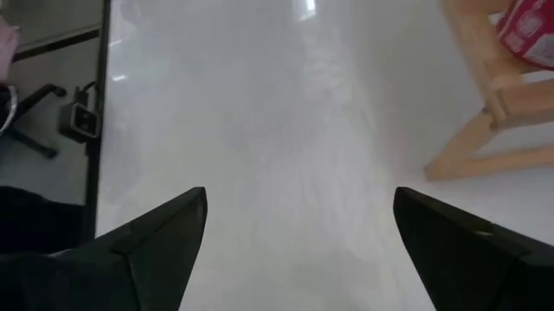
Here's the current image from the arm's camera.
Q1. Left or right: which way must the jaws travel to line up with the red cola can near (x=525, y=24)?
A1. right

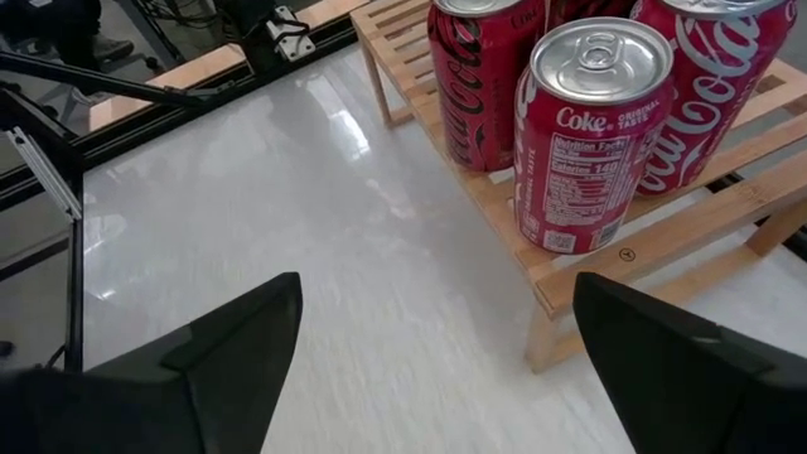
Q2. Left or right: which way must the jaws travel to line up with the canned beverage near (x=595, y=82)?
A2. right

